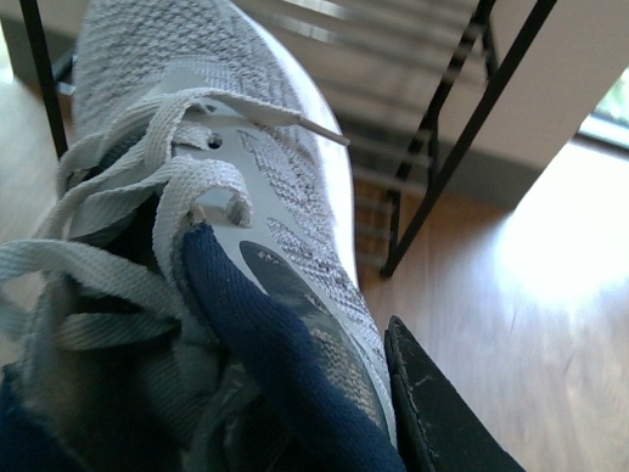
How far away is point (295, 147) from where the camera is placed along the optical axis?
130 millimetres

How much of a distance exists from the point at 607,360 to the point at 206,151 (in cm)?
82.0

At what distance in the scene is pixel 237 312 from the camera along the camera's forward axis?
67 mm

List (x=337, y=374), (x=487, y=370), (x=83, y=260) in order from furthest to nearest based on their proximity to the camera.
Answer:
(x=487, y=370) → (x=83, y=260) → (x=337, y=374)

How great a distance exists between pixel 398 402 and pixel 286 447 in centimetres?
2.0

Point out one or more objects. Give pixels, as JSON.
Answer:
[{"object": "shoe rack", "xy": [486, 84]}]

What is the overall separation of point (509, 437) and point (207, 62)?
636 millimetres

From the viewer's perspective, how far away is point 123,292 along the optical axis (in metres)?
0.089

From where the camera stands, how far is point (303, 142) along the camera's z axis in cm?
13.4

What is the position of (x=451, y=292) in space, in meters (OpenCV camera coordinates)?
(0.212, 0.087, 0.740)

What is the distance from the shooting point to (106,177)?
0.315ft

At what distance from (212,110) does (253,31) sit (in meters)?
0.050

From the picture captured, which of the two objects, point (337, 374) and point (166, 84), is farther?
point (166, 84)

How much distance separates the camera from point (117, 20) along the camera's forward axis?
15.5cm

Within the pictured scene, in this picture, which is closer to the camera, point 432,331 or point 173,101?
point 173,101

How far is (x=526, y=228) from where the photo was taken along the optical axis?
0.870 meters

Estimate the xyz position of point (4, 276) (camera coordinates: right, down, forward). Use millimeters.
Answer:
(-57, 8, 92)

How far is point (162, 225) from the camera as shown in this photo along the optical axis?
0.080 meters
